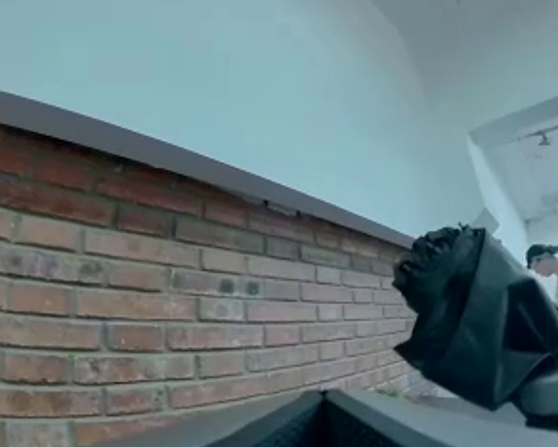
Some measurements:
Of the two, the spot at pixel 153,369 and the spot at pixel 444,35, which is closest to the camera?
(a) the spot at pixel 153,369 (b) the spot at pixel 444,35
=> (a)
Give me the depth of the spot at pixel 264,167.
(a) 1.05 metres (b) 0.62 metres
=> (b)
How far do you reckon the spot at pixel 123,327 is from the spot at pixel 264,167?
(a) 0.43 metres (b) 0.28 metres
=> (a)
